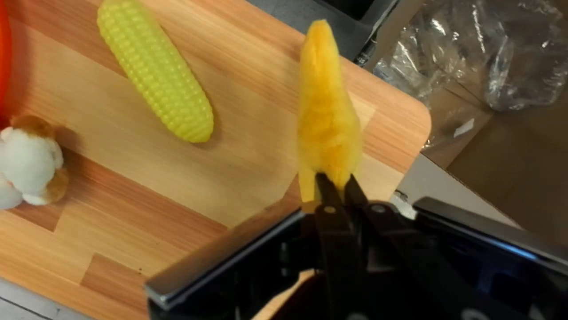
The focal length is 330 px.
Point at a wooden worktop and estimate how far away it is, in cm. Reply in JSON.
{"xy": [253, 164], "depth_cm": 21.8}
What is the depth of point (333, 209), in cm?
12.4
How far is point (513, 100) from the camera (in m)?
0.718
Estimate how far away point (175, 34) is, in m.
0.201
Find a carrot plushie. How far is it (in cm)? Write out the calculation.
Pixel: (328, 115)
Edge pixels: (297, 115), (357, 115)
Apparent size = 357 - 297 = 60 px
Actual size ≈ 3.1 cm
Distance from the camera = focal length · actual size / apparent size = 330 · 3.1 / 60 = 17.1 cm
